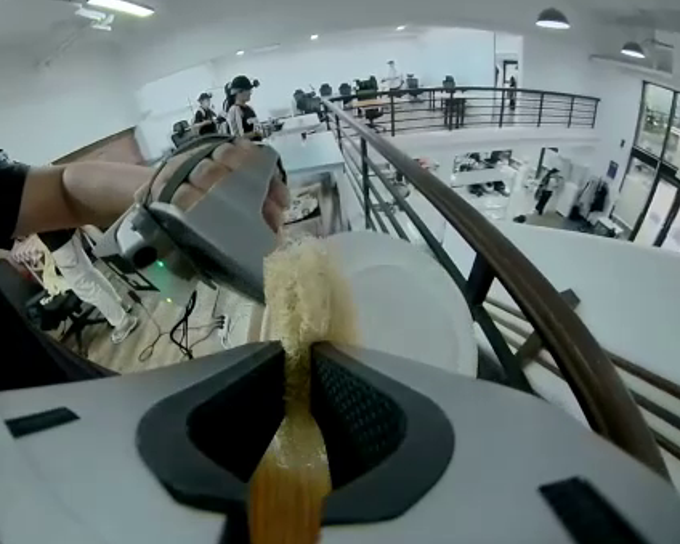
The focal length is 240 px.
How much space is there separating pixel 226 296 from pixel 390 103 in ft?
16.35

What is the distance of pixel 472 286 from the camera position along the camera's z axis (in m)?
0.69

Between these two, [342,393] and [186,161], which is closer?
[342,393]

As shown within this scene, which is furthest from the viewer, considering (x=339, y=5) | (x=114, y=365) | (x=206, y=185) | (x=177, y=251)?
(x=339, y=5)

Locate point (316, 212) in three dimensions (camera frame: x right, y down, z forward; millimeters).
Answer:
(-193, -504, 2013)

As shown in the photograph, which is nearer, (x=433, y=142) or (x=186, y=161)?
(x=186, y=161)

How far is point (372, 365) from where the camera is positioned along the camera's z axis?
9.1 cm

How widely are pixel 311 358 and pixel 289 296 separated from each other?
3.0 cm

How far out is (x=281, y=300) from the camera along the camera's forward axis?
109 mm

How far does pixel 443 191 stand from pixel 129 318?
2.80 m

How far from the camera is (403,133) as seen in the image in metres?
4.53

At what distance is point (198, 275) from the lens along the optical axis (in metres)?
0.19

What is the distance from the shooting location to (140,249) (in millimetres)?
137

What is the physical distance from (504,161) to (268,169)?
6.61 m

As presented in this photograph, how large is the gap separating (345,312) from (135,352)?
246.9 centimetres

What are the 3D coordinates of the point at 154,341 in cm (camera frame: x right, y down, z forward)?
(-160.5, 69.1, 178.5)

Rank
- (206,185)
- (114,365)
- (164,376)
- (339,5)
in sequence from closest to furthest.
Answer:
(164,376) < (206,185) < (114,365) < (339,5)

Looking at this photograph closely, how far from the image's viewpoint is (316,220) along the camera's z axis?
203.2cm

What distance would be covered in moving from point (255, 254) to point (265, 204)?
0.127ft

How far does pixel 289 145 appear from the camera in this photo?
8.207ft

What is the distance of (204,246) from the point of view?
0.12m

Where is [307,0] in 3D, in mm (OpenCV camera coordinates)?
(-327, -4423, 2458)

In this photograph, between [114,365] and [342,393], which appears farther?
[114,365]
